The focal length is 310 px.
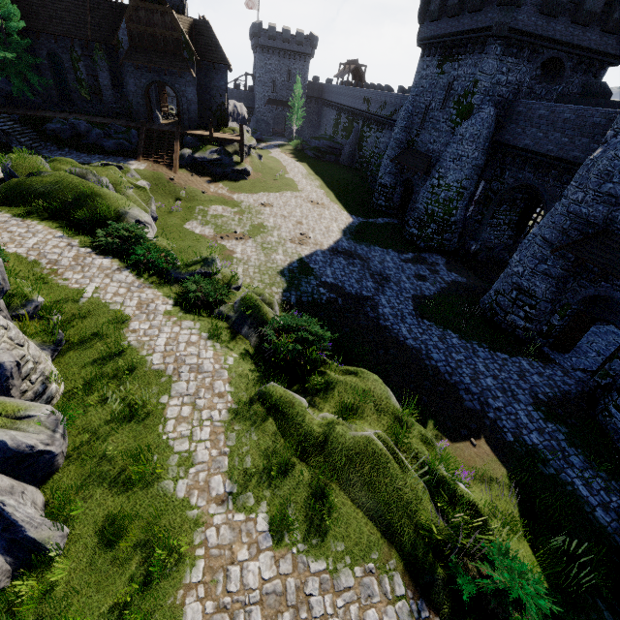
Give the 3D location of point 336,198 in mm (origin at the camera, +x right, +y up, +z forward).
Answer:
(2914, 12238, 33906)

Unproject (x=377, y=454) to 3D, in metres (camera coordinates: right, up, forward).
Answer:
(1.64, -3.53, 7.56)

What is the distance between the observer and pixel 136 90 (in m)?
29.3

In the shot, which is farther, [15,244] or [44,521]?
[15,244]

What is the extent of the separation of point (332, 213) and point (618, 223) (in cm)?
2010

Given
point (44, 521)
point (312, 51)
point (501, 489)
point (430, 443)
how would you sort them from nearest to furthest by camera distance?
point (44, 521) < point (430, 443) < point (501, 489) < point (312, 51)

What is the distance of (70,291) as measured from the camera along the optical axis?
11016 millimetres

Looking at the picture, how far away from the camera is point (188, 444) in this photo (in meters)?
7.57

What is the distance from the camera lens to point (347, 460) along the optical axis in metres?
7.57

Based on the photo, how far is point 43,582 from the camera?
5.07 m

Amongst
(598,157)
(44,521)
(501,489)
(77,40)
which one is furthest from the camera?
(77,40)

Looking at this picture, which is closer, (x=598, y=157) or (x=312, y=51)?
(x=598, y=157)

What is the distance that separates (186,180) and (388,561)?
29.8 m

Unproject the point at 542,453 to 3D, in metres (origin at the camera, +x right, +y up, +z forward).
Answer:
(8.74, -5.40, 11.63)

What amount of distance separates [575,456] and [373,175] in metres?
35.7

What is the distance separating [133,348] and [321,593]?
798cm

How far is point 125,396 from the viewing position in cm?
831

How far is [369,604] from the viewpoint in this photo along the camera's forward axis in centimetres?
579

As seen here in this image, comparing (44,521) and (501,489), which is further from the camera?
(501,489)

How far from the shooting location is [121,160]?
87.2 feet

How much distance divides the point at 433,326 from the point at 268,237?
42.5ft

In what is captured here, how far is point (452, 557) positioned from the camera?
6.31 m

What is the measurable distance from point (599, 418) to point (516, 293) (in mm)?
6916
